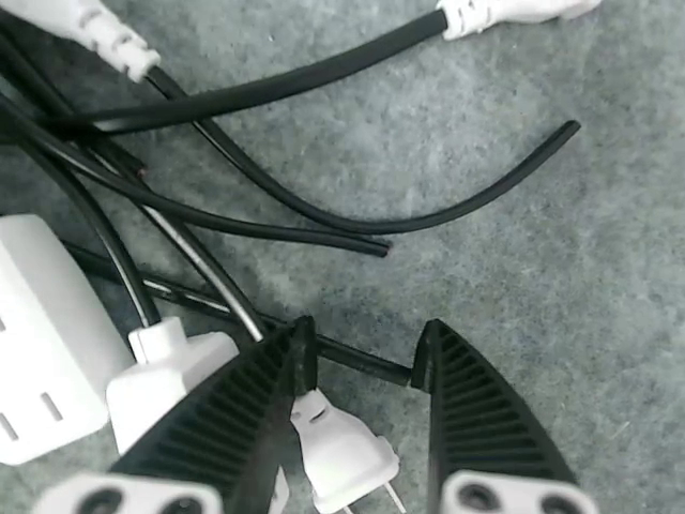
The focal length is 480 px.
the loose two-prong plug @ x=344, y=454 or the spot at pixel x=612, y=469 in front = loose two-prong plug @ x=344, y=454
